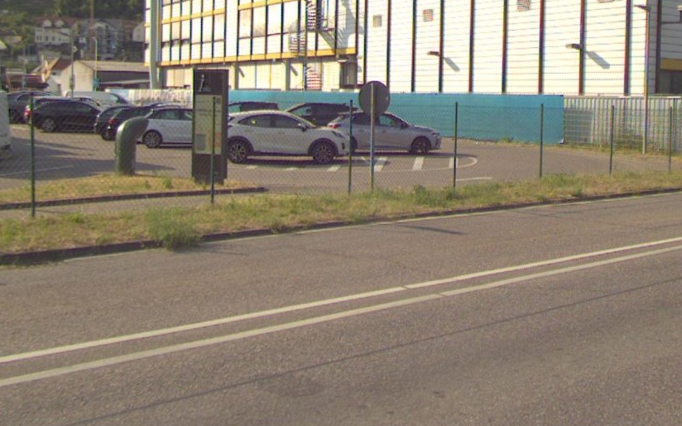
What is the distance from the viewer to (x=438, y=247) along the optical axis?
9.19 metres

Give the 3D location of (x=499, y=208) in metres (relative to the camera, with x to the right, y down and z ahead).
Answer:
(2.50, -0.08, 12.91)

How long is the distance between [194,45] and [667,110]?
5317cm

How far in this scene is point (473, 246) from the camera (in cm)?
925

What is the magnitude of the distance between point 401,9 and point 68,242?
40684 millimetres

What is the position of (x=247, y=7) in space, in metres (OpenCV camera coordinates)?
(-7.38, -15.69, 64.11)

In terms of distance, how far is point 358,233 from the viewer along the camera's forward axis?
10.2 m

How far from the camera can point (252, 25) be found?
63571mm

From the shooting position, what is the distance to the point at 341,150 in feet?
81.5

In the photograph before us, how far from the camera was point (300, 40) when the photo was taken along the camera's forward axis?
5369 centimetres

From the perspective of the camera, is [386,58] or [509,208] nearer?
[509,208]

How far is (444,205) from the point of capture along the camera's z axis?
40.8 ft

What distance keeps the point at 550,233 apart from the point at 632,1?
88.0 ft

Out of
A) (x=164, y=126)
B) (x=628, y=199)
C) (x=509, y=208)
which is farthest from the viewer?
(x=164, y=126)

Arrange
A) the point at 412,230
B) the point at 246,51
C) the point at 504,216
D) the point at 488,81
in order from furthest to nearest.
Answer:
1. the point at 246,51
2. the point at 488,81
3. the point at 504,216
4. the point at 412,230

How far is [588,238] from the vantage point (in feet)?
32.2

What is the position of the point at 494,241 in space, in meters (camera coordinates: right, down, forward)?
(1.80, 0.31, 9.62)

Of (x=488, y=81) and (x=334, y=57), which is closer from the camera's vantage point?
(x=488, y=81)

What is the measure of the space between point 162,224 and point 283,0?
51.8 m

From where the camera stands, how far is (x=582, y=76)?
120 ft

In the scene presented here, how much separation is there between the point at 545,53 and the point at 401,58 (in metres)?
11.5

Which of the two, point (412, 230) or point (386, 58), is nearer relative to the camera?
point (412, 230)

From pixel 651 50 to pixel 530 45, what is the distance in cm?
1177
